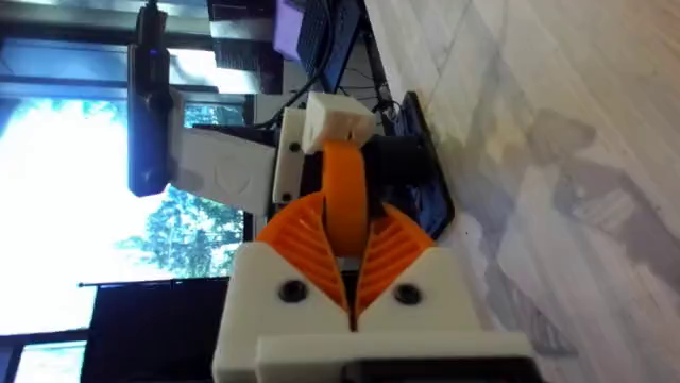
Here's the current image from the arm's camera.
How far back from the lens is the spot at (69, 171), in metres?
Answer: About 3.012 m from the camera.
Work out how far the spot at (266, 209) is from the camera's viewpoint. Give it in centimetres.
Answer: Looks like 31.5 cm.
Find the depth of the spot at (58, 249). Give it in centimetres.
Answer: About 286.9 cm from the camera.
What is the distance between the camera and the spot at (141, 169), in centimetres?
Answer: Depth: 32.1 cm.
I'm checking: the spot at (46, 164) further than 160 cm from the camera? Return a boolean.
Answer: true
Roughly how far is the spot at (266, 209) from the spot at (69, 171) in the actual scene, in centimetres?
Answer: I'd say 340.3 cm.
